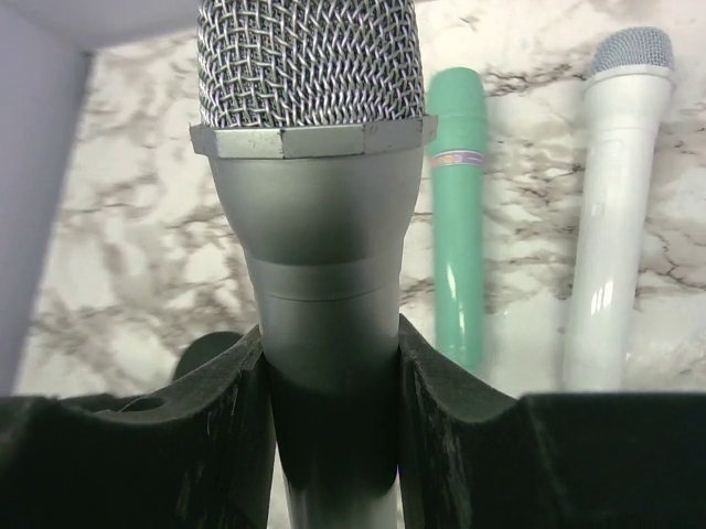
Kindly provide the distance between the surface at (469, 349) and the surface at (42, 332). Answer in centimeters. Just the number. Answer: 50.9
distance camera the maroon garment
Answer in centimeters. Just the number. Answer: Can't see any maroon garment.
